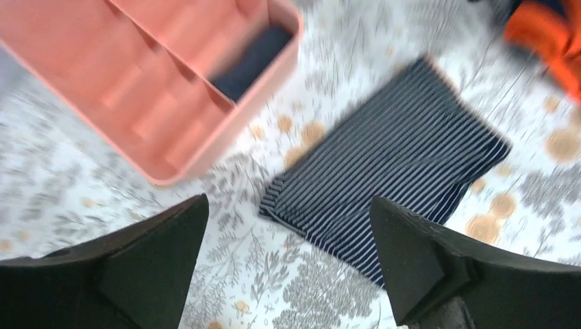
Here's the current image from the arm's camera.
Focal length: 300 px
Q1. In order to align with the dark navy cloth near (250, 63), should the arm translate left or right?
A1. Left.

Q2. How much more forward travel do the fingers need to be level with the dark navy cloth near (250, 63) in millimetres? No need to be exact.
A2. ~227 millimetres.

